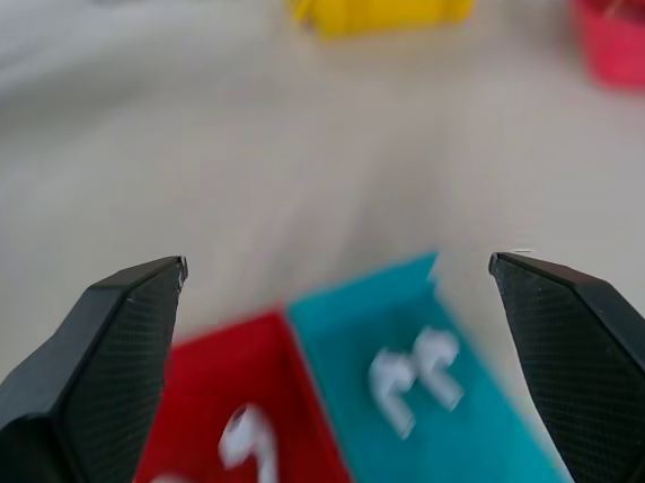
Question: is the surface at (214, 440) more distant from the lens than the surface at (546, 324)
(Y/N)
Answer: Y

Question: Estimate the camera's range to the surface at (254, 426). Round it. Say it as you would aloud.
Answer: seven inches

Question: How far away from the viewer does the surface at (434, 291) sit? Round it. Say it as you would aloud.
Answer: eight inches

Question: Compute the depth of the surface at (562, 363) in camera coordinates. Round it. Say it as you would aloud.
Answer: three inches

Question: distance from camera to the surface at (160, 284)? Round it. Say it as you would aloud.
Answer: three inches

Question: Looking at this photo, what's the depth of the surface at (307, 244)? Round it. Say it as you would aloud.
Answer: ten inches

